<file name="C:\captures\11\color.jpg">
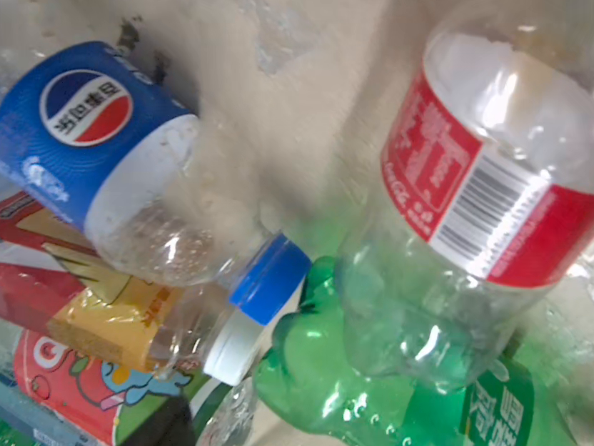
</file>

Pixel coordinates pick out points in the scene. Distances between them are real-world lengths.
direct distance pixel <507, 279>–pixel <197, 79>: 15cm.
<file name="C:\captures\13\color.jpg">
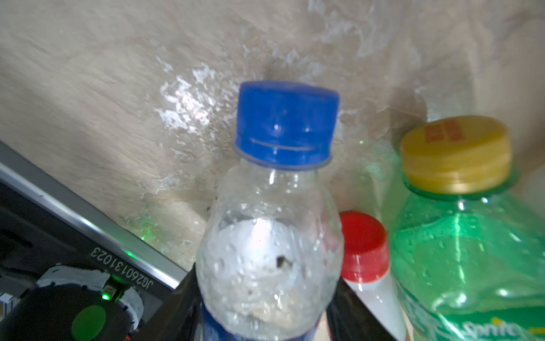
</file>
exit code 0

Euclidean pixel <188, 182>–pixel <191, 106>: 4cm.
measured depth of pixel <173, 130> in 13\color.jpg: 9cm.
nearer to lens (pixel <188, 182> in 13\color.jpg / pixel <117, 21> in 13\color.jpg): Pixel <117, 21> in 13\color.jpg.
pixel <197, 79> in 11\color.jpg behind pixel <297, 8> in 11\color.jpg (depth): 4cm.
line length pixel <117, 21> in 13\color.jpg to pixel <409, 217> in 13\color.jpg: 14cm.
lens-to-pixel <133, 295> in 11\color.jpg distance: 24cm.
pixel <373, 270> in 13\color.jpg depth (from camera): 9cm.
